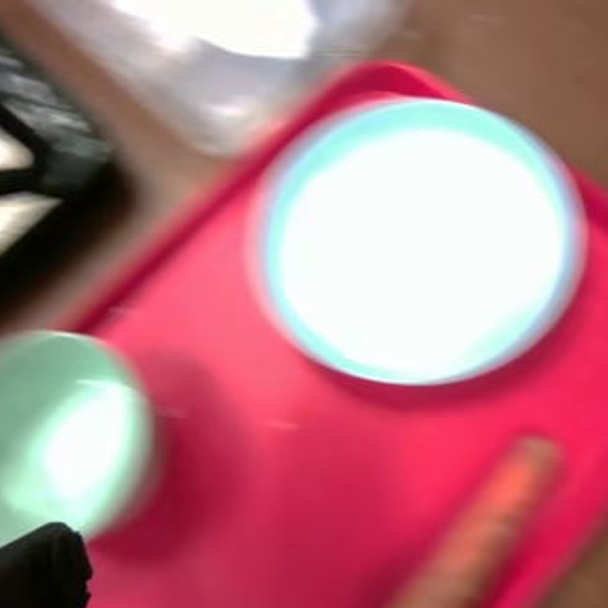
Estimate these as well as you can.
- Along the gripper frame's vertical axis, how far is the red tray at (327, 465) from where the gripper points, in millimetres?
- 135 mm down
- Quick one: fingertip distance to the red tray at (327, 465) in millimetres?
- 246 mm
